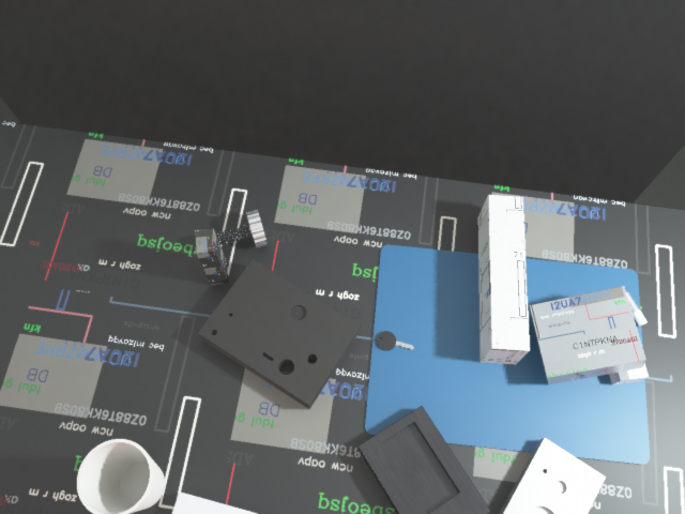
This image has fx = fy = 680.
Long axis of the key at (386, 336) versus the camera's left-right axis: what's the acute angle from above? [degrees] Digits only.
1
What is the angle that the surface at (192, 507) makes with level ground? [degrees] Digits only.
0
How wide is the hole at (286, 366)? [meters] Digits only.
0.02
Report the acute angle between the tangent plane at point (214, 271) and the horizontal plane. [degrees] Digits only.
90
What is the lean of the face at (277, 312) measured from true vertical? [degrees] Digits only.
90
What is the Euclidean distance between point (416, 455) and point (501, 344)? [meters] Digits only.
0.16
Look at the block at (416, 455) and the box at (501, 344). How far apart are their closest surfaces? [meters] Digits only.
0.10
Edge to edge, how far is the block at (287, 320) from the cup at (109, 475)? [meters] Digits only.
0.14
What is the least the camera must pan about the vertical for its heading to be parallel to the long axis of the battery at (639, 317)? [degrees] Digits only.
25
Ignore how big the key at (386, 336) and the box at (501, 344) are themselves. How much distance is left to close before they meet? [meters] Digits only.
0.08
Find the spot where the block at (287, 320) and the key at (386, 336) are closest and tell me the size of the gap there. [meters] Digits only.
0.02
